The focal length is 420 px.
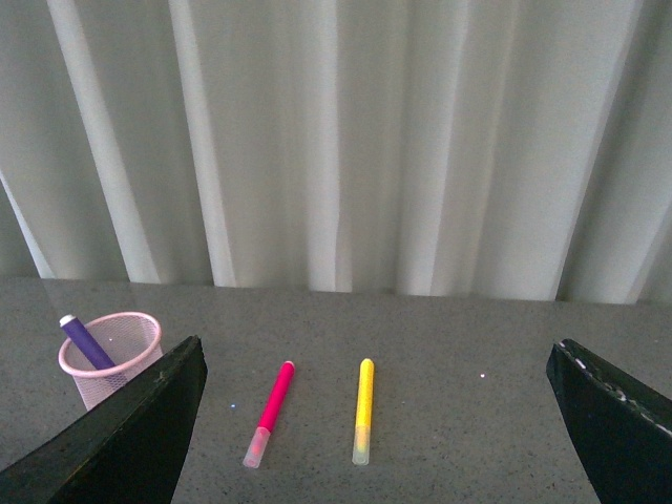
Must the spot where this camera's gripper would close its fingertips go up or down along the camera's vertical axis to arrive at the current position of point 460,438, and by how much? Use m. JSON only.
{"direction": "down", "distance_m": 0.160}

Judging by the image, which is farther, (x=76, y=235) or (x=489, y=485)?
(x=76, y=235)

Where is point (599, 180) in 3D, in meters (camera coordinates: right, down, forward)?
(0.364, -0.107, 0.574)

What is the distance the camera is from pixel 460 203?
1.934ft

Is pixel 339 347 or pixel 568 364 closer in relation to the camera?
pixel 568 364

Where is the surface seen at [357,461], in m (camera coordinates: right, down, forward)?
(0.020, 0.194, 0.394)

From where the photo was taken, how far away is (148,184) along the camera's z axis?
2.006 ft

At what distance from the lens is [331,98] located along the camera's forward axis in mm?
511

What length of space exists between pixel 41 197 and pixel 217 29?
39.5cm

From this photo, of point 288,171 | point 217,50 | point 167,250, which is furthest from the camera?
point 167,250

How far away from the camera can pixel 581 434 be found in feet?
0.286

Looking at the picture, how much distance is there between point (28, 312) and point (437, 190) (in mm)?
622

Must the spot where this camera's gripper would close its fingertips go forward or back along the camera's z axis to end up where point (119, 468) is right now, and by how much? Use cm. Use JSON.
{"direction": "back", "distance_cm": 3.2}

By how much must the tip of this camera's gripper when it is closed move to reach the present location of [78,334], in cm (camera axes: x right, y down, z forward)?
(-25.1, 5.0, 29.1)

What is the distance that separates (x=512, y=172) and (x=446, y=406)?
0.326 meters

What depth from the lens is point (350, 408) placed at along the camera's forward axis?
45.4 cm

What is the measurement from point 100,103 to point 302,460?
0.492 metres

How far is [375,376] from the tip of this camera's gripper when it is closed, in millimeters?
416

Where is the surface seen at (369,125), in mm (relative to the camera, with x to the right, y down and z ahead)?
(44, -178, 563)

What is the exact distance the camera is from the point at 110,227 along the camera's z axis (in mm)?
697

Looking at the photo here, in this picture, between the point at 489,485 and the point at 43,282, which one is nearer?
the point at 489,485

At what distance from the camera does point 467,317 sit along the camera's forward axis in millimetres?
599

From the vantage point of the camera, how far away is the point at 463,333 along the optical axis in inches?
22.33

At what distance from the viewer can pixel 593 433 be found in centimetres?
8.4

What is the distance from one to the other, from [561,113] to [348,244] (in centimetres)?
32.4

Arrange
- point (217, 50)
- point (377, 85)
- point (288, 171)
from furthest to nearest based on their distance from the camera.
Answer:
point (288, 171), point (377, 85), point (217, 50)

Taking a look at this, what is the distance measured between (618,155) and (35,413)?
776 mm
